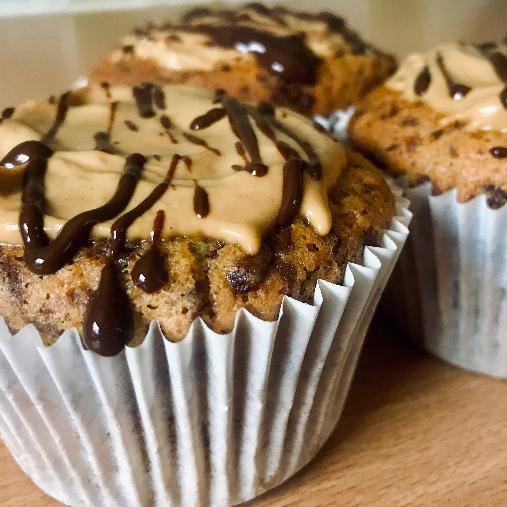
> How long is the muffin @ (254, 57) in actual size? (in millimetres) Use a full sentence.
Judging from the image, the muffin @ (254, 57) is about 67 millimeters long.
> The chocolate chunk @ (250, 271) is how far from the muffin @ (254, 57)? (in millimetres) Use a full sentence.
The estimated distance from the chocolate chunk @ (250, 271) to the muffin @ (254, 57) is 73 millimeters.
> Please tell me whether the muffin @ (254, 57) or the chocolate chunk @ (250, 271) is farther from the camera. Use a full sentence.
Of the two, the muffin @ (254, 57) and the chocolate chunk @ (250, 271), the farther is the muffin.
